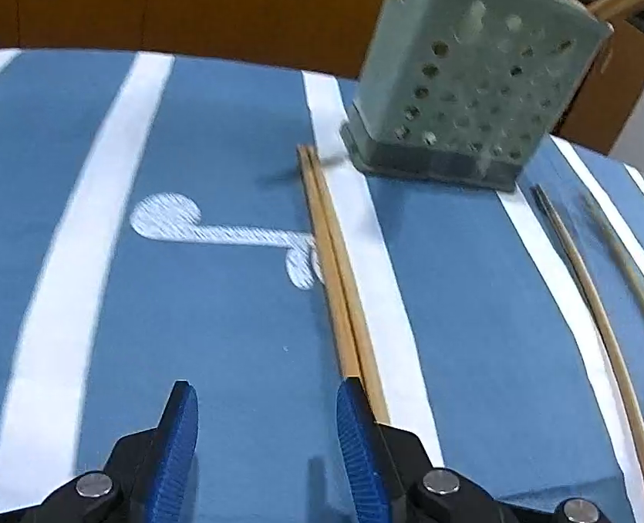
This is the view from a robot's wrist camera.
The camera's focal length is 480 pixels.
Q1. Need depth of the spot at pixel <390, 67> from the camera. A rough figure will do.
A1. 251 millimetres

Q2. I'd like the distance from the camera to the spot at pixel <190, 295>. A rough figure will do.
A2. 192 millimetres

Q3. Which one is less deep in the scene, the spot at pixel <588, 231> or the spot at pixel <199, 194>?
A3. the spot at pixel <199, 194>

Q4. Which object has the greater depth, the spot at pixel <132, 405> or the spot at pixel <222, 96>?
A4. the spot at pixel <222, 96>

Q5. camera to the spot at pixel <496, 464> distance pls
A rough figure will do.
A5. 174 millimetres

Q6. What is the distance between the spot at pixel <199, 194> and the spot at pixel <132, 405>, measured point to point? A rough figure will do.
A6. 121 millimetres

